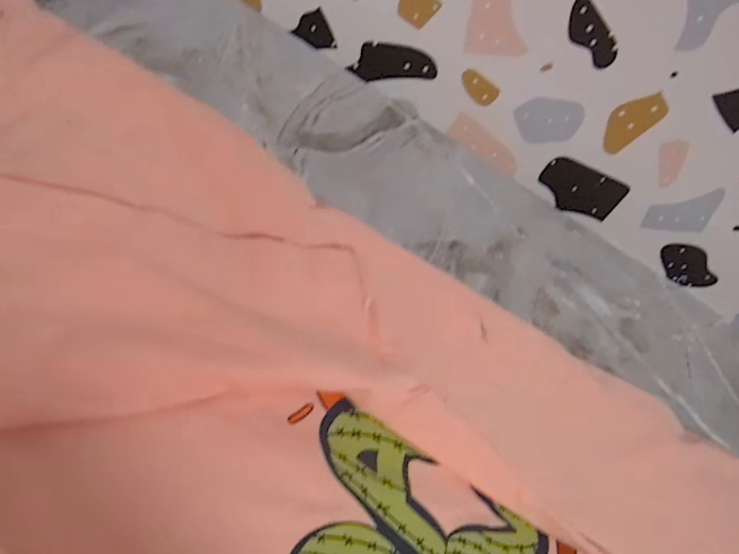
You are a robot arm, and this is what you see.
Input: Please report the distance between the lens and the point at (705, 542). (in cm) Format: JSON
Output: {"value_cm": 45.1}
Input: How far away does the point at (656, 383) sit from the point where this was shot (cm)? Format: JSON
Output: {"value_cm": 49.4}
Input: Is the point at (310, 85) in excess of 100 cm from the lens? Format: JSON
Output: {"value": false}
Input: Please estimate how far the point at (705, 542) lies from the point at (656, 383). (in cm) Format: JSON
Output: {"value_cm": 9.4}
